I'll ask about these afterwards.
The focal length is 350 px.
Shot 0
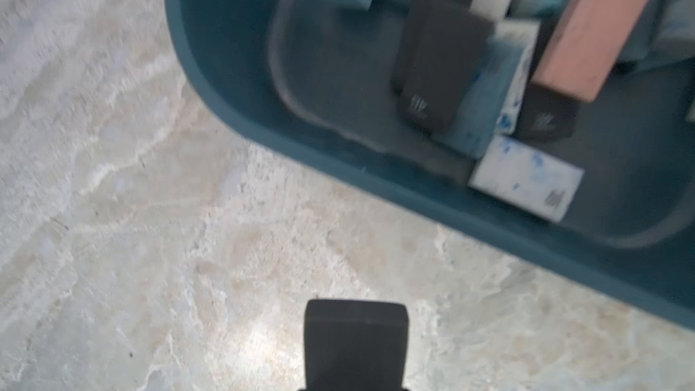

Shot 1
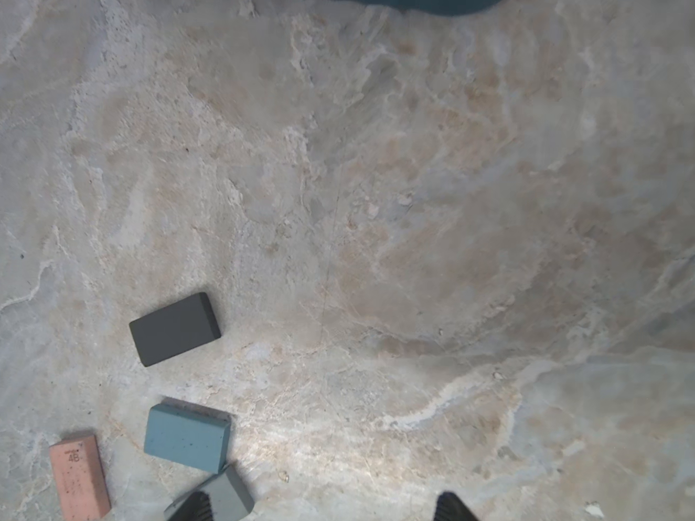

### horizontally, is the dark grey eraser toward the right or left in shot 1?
left

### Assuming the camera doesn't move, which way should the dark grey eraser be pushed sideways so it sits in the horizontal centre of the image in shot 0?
left

